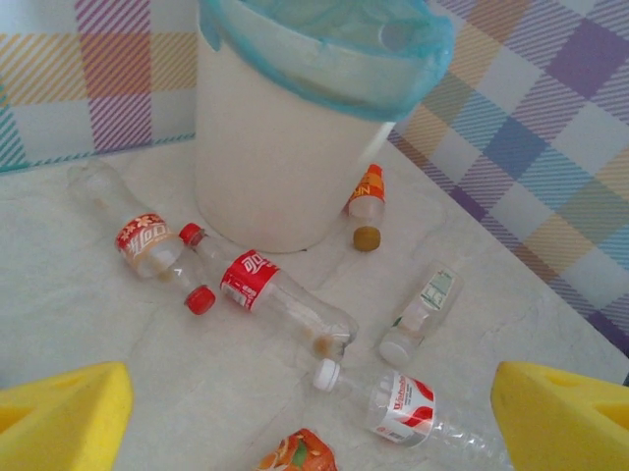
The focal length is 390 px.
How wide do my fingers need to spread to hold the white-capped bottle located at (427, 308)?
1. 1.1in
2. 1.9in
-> 2. 1.9in
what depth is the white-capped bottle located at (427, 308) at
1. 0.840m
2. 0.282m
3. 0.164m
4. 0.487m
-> 4. 0.487m
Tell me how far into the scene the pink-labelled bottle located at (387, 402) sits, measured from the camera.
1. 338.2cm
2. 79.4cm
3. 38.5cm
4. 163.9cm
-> 3. 38.5cm
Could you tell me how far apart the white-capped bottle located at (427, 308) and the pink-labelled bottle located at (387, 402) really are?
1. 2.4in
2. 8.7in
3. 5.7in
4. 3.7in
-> 3. 5.7in
